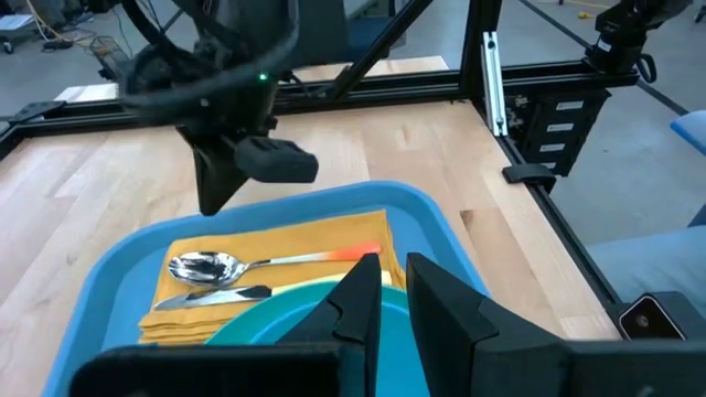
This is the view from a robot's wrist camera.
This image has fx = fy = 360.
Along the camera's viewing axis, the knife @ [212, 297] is 331 millimetres out.
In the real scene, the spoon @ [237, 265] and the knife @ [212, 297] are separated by 38 millimetres, point to point.
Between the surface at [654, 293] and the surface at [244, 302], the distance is 332 millimetres.
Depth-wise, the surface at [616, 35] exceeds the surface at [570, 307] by 235 millimetres.
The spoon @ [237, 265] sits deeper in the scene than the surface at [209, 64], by 105 millimetres.
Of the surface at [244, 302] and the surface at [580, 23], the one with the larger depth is the surface at [580, 23].
